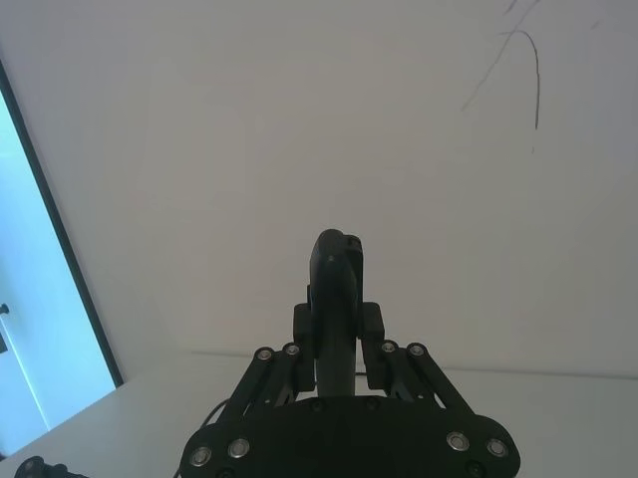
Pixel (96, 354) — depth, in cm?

Roughly 112.5cm.

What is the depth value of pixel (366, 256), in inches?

Roughly 23.1in.

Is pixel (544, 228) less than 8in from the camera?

No.

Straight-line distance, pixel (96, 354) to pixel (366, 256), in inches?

Roughly 37.4in.

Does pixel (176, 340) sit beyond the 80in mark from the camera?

No.

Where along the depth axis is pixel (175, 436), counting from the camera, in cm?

Roughly 58.2cm.

